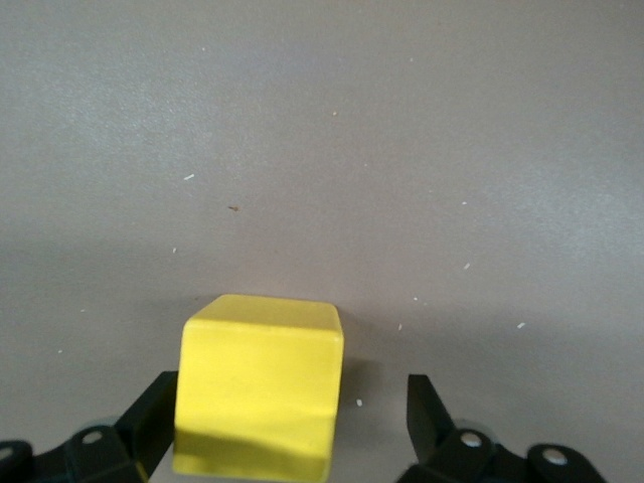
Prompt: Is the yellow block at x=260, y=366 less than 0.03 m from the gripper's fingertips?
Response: no

